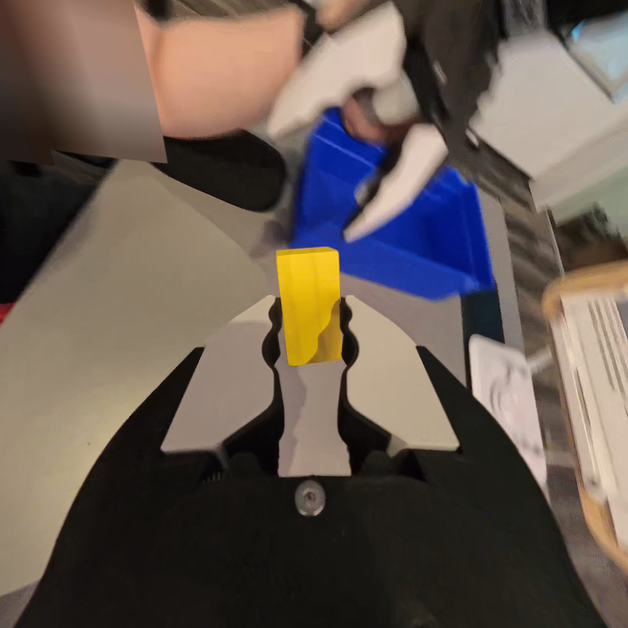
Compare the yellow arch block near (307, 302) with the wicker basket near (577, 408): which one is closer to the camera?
yellow arch block
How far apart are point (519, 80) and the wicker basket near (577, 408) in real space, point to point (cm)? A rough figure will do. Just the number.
307
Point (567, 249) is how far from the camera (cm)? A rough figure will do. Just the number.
272
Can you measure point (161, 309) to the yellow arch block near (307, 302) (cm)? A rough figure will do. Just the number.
22
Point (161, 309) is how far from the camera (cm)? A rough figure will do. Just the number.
29
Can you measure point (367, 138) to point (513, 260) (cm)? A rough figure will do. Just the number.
251
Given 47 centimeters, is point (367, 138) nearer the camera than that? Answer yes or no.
yes
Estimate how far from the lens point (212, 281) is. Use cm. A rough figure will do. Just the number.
32
